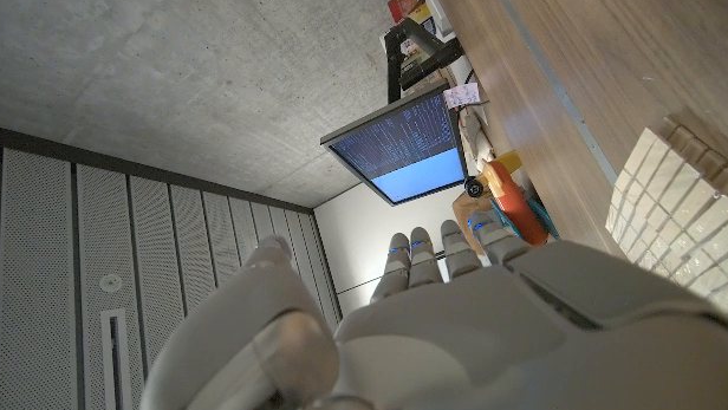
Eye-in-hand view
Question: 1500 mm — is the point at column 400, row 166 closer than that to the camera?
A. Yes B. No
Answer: A

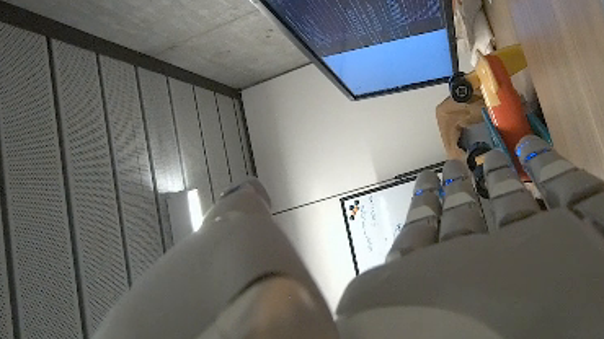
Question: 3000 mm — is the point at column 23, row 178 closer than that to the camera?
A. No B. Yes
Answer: B

